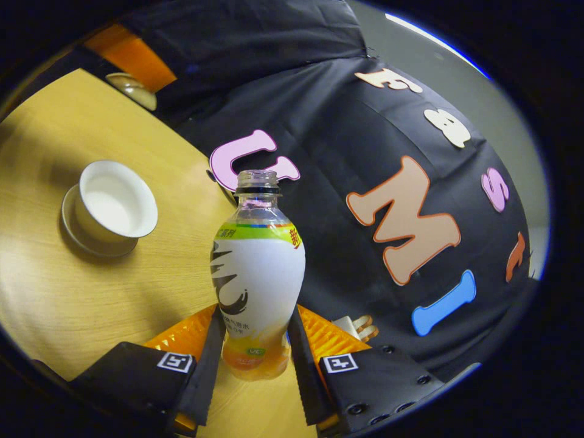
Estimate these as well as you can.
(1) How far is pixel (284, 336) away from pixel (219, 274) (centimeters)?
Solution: ~6.6 cm.
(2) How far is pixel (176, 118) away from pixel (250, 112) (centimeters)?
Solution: ~36.9 cm.
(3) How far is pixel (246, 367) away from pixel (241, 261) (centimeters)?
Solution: ~10.2 cm.
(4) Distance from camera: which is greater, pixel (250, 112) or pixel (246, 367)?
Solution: Pixel (250, 112).
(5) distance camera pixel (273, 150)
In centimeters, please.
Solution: ~66.7 cm.
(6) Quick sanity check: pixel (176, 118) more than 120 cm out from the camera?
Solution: No.
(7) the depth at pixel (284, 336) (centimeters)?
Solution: ~10.5 cm.
